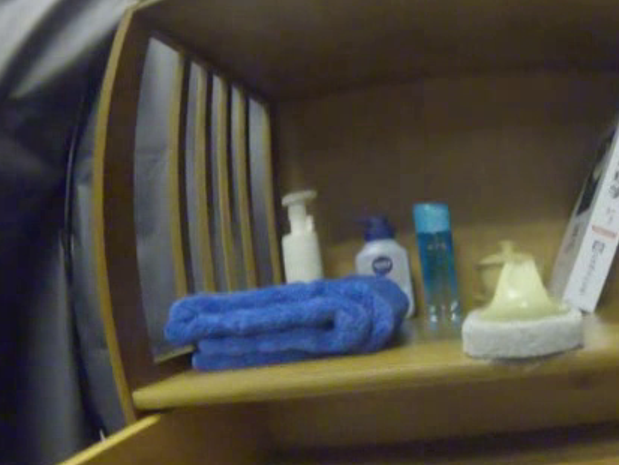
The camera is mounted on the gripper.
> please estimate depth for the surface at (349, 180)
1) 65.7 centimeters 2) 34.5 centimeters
1) 65.7 centimeters
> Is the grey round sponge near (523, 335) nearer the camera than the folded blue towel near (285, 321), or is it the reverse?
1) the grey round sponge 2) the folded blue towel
1) the grey round sponge
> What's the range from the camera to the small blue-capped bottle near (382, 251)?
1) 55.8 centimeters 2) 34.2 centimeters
1) 55.8 centimeters
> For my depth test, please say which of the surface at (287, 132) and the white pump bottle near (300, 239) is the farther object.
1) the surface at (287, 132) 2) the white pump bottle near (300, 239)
1) the surface at (287, 132)
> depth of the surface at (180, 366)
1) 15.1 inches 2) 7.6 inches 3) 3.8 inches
1) 15.1 inches
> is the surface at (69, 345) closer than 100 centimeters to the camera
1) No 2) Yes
2) Yes
